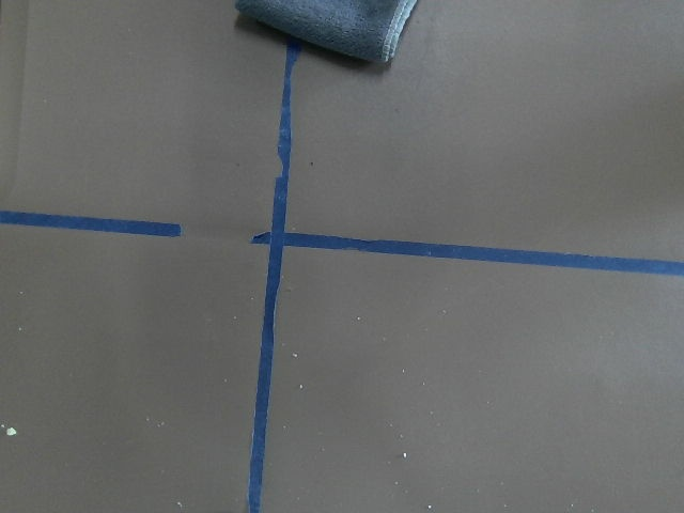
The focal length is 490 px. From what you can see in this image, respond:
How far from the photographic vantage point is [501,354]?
362 mm

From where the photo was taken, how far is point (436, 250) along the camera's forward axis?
1.191ft

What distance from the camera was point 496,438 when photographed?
0.36 meters

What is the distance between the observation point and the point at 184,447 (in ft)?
1.20

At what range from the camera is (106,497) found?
1.204ft

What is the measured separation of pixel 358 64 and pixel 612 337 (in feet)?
0.90

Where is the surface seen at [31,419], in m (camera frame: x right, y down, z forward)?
(-0.234, 0.123, 0.369)

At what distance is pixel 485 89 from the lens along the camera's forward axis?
1.191 feet

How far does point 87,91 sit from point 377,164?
0.735ft

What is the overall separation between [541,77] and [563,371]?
0.22m

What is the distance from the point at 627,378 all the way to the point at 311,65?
0.33 m

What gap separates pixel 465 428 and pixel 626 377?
4.85 inches

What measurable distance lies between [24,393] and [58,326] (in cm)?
5.7

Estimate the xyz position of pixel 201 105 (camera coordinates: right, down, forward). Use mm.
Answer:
(-105, -111, 367)

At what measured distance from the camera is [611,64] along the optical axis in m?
0.36

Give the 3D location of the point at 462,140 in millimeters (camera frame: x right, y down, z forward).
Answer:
(87, -84, 363)

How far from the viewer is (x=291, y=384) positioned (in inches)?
14.37

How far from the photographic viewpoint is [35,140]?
36.9 cm
